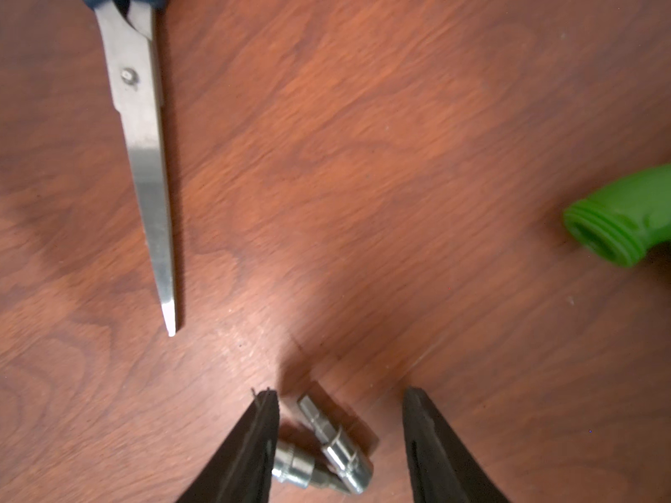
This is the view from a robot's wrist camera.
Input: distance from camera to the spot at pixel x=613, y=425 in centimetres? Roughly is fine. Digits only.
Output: 9
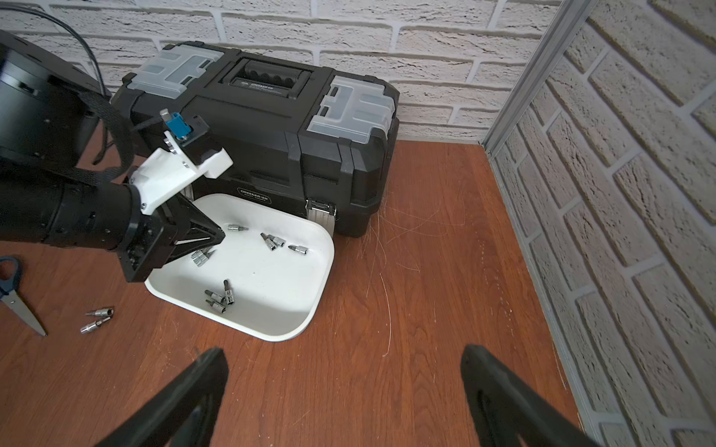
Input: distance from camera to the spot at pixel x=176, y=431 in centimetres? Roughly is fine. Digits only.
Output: 7
